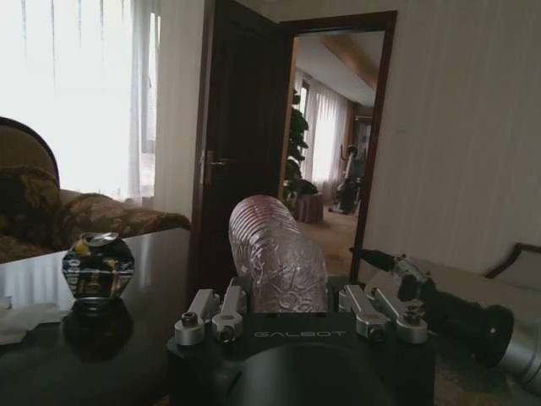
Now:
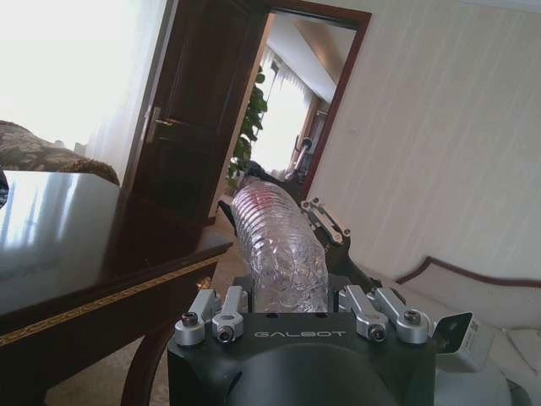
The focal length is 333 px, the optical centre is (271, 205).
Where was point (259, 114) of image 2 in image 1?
[301, 133]
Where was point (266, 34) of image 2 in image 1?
[294, 58]
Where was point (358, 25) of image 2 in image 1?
[385, 26]
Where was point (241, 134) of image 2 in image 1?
[288, 156]
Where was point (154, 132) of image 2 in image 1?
[210, 174]
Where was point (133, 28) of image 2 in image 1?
[175, 85]
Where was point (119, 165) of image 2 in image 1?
[187, 211]
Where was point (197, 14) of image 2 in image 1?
[229, 58]
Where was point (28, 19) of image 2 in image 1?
[89, 101]
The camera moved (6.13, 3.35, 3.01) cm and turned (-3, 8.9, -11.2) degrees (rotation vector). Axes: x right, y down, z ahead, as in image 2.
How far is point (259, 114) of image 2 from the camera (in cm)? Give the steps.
In image 1: (301, 133)
Lens distortion: small
Corrected for the turn = (301, 133) rotated by (3, -8.9, 11.2) degrees = (265, 117)
Disparity in x = 265 − 259 = 6 px, too small to triangulate
Depth ≈ 336.2 cm
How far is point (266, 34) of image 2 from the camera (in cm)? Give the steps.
In image 1: (294, 58)
Lens distortion: small
Corrected for the turn = (294, 58) rotated by (3, -8.9, 11.2) degrees = (273, 40)
Disparity in x = 273 − 266 = 7 px, too small to triangulate
Depth ≈ 266.1 cm
